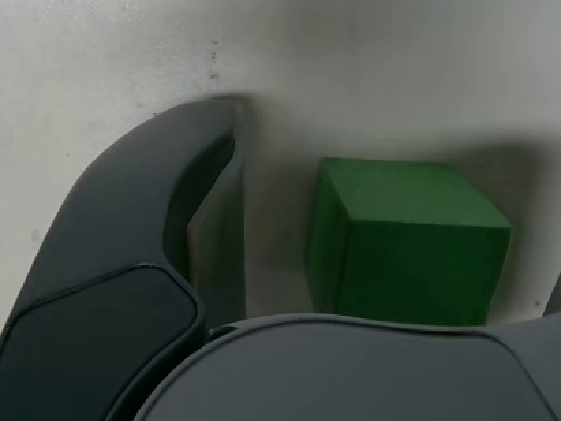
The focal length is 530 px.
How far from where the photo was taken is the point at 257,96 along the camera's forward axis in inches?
5.79

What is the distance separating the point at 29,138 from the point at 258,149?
66mm

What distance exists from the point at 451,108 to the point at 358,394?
0.376ft

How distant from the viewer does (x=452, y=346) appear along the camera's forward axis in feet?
0.210

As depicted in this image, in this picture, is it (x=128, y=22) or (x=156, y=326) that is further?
(x=128, y=22)

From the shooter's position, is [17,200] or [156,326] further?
[17,200]

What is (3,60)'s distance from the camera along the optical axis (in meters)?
0.135

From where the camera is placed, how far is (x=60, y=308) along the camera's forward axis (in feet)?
0.232

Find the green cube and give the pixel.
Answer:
[406,242]

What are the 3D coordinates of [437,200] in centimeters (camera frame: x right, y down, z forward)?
(3.8, -0.3, 13.6)

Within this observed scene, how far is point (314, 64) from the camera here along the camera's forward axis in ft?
0.475

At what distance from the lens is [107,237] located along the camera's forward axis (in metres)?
0.081

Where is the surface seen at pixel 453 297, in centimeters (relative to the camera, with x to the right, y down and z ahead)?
(4.0, 2.0, 13.2)

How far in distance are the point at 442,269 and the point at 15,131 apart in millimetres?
119

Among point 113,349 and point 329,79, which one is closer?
point 113,349

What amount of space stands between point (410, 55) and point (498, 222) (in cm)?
5.0

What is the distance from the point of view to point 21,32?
0.433 feet

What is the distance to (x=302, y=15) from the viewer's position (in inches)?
5.45
